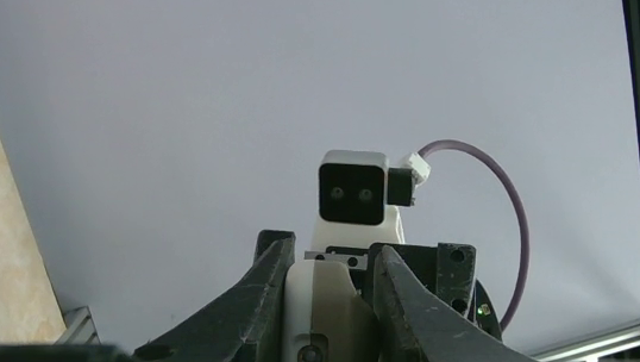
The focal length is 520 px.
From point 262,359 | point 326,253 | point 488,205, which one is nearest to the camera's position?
point 262,359

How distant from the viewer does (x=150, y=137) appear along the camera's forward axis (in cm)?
76.1

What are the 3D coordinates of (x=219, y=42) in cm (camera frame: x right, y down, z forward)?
(-14.5, -20.0, 74.8)

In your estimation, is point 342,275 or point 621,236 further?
point 621,236

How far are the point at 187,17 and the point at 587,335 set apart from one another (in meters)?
0.85

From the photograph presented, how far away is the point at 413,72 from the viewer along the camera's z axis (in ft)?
2.56

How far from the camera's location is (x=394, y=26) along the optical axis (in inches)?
30.22

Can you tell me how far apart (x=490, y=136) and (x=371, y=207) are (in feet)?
1.80

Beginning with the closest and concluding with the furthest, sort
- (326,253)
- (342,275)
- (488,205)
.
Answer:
(342,275), (326,253), (488,205)

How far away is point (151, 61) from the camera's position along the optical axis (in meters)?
0.74

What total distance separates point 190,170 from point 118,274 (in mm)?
197

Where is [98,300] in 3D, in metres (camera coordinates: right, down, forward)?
(-0.342, 0.185, 0.794)

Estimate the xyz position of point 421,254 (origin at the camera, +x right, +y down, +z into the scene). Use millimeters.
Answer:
(58, 42, 292)

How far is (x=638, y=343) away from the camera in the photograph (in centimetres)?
87.7

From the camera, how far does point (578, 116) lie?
0.82 m

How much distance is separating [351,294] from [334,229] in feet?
0.72

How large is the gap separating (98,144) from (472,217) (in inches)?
23.16

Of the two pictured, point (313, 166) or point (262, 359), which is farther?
point (313, 166)

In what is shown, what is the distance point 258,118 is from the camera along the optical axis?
2.532 ft

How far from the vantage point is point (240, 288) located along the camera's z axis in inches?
4.20

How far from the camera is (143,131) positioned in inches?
29.86

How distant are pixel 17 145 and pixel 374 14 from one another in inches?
21.65

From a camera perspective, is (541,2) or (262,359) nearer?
(262,359)
